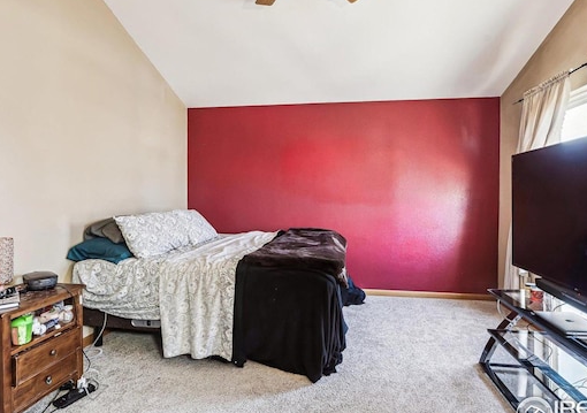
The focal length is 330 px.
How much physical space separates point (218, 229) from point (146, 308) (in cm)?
202

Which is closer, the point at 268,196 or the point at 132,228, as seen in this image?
the point at 132,228

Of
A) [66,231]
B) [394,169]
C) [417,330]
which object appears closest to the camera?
[66,231]

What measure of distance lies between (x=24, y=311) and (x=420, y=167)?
3696 mm

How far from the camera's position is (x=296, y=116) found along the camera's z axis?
13.3 feet

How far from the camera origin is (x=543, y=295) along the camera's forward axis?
2052 millimetres

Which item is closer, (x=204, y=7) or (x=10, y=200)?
(x=10, y=200)

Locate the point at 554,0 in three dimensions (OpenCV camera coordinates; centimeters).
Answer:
(199, -158, 254)

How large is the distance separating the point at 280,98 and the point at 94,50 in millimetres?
1956

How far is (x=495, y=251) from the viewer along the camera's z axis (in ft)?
12.1

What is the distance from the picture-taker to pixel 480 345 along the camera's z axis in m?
2.58

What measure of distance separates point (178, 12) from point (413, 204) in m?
3.09

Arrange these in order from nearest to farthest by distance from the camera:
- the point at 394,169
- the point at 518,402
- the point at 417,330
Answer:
the point at 518,402 → the point at 417,330 → the point at 394,169

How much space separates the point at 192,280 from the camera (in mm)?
2276

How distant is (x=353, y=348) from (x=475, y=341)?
1011 millimetres

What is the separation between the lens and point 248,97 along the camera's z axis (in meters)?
3.98

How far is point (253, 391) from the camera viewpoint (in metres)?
1.96

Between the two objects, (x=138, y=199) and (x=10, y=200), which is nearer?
(x=10, y=200)

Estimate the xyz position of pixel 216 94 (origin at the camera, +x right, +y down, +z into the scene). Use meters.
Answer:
(-0.94, -1.36, 3.98)

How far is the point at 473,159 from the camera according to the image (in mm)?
3704

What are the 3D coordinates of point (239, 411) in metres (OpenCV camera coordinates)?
(-0.30, 1.13, 1.78)

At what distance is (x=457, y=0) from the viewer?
2.59 metres

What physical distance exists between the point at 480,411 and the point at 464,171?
8.58 ft
